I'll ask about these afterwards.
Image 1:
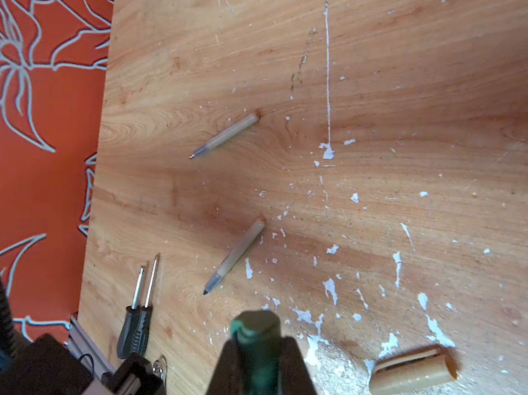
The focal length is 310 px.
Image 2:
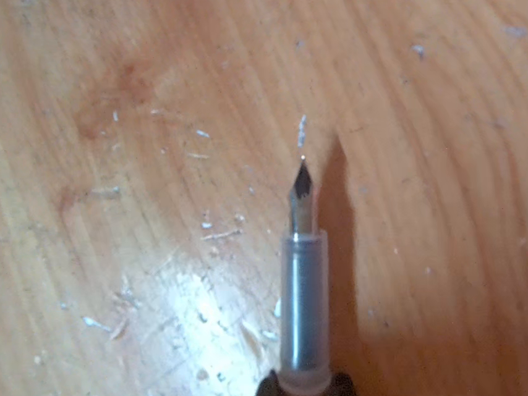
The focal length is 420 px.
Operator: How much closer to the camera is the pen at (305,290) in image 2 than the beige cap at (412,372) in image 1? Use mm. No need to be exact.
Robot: 111 millimetres
